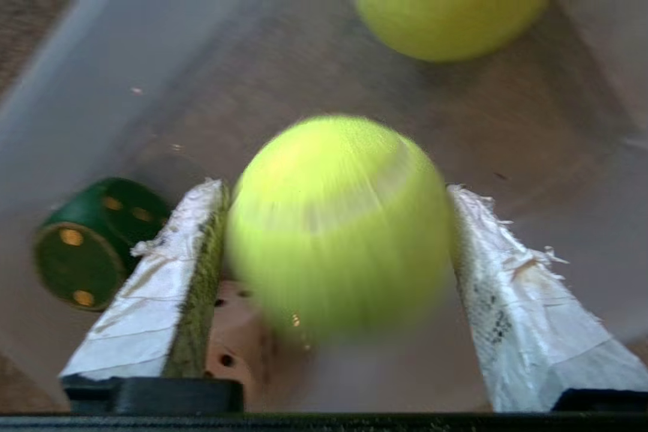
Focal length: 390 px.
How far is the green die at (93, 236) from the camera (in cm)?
18.5
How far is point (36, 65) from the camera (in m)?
0.22
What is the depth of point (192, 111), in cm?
20.6
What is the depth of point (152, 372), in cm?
7.0
